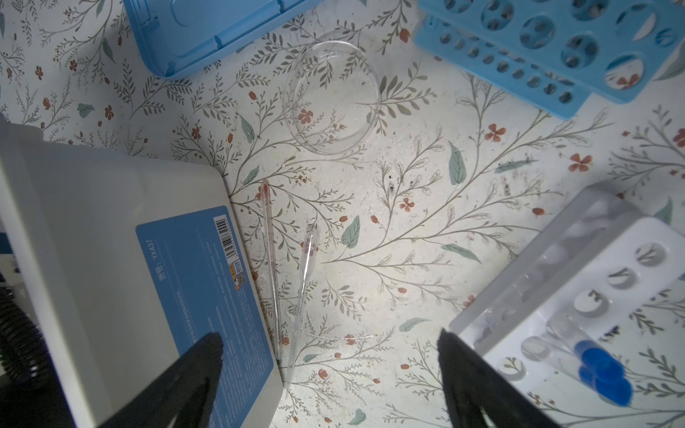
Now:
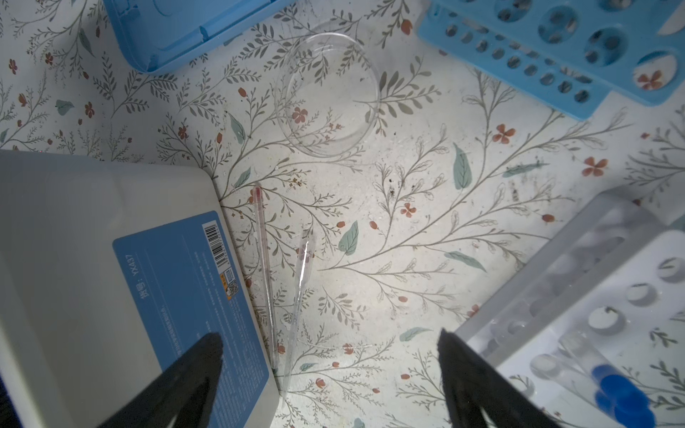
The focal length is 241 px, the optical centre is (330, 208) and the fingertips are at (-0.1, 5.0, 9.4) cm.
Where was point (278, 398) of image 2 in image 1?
[282, 390]
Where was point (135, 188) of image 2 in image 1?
[155, 180]
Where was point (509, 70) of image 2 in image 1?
[498, 74]
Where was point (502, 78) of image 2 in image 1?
[492, 81]
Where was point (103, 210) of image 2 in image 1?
[128, 198]
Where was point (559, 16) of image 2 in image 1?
[543, 26]
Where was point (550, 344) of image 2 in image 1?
[539, 327]
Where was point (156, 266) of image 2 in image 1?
[172, 252]
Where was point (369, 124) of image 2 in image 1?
[370, 125]
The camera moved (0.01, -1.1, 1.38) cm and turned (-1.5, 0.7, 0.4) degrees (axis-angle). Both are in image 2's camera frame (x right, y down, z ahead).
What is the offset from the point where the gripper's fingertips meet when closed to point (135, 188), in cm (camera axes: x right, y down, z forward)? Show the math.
In image 1: (155, 180)
Lens distortion: small
Without the rotation = (155, 180) rotated by (1.5, -0.7, -0.4) degrees = (150, 175)
Parallax in x = 150 - 135 = 15 px
Pixels from centre = 150 - 330 = -180 px
Depth = (focal length * move right - pixels from centre * move ahead) / parallax = (241 * 0.01 - (-180) * 1.38) / 15 = (2.41 - (-248.4)) / 15 = 250.81 / 15 = 16.7 cm
Right of the camera = (x - centre x) * depth / focal length = (135 - 330) * 16.7 / 241 = -13.5 cm
Down from the camera = (y - centre y) * depth / focal length = (188 - 208) * 16.7 / 241 = -1.4 cm
From the fingertips = (right, down, depth) - fingertips = (-13.5, -1.4, 16.7) - (-0.1, 5.0, 9.4) = (-13.4, -6.4, 7.3) cm
Between the fingers? no
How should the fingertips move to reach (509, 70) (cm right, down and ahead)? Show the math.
In image 1: (498, 74)
Lens distortion: small
Without the rotation = (498, 74) rotated by (1.5, -0.7, -0.4) degrees = (495, 66)
Parallax in x = 495 - 509 = -14 px
Pixels from centre = 495 - 330 = 165 px
Depth = (focal length * move right - pixels from centre * move ahead) / parallax = (241 * 0.01 - 165 * 1.38) / (-14) = (2.41 - 227.7) / (-14) = -225.29 / (-14) = 16.1 cm
Right of the camera ~ 12.1 cm
Down from the camera ~ -8.7 cm
From the fingertips = (right, down, depth) - fingertips = (12.1, -8.7, 16.1) - (-0.1, 5.0, 9.4) = (12.2, -13.7, 6.7) cm
Between the fingers? no
